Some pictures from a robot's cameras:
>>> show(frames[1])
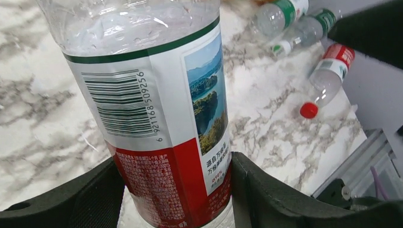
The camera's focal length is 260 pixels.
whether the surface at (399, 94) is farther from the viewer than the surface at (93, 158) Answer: yes
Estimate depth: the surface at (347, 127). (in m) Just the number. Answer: 0.629
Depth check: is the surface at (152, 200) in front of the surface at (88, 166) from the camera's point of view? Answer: yes
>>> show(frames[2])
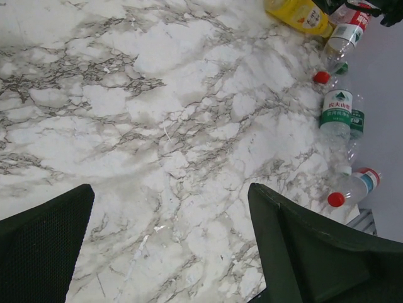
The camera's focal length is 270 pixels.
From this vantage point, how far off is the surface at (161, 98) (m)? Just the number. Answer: 0.404
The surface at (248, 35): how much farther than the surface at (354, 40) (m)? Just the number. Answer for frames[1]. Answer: 0.383
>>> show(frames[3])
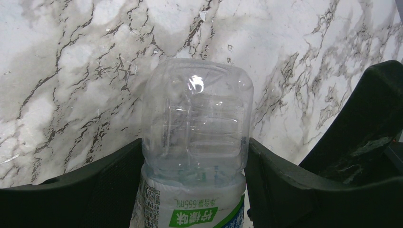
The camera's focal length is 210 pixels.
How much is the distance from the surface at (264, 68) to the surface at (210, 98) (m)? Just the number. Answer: 0.117
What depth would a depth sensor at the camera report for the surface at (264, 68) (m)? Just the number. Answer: 0.216
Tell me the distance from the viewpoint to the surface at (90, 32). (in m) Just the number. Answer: 0.136
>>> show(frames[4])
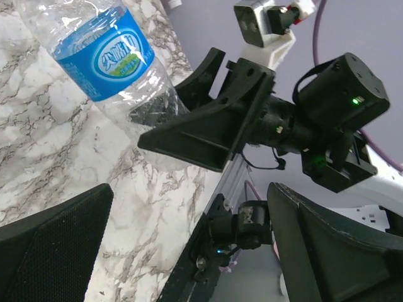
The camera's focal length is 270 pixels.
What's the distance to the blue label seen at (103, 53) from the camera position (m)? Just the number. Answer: 0.181
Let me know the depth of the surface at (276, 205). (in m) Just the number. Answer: 0.134
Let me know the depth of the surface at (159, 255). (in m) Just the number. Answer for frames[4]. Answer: 0.458
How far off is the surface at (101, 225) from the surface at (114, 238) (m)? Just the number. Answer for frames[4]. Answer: 0.283
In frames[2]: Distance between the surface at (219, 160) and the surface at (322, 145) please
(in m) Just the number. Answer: 0.352
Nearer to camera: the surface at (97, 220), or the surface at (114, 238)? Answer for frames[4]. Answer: surface at (97, 220)
